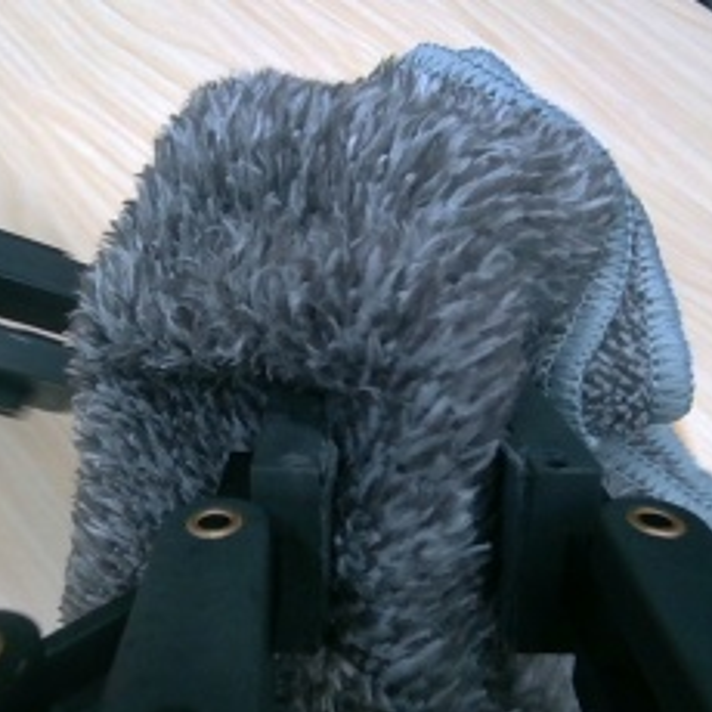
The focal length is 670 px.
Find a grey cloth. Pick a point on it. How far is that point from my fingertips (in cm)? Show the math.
Where the fingertips would meet: at (392, 422), depth ≈ 11.2 cm
Grey cloth: at (366, 280), depth ≈ 8.0 cm
Ahead = object depth - fingertip depth = 8.0 - 11.2 = -3.2 cm
Right of the fingertips ≈ -0.6 cm
Down from the fingertips ≈ -1.9 cm
Distance = sqrt(ahead^2 + right^2 + down^2) = sqrt((-3.2)^2 + (-0.6)^2 + (-1.9)^2) = 3.8 cm
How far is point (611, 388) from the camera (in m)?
0.108
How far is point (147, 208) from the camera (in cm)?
8.8
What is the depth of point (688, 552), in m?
0.065
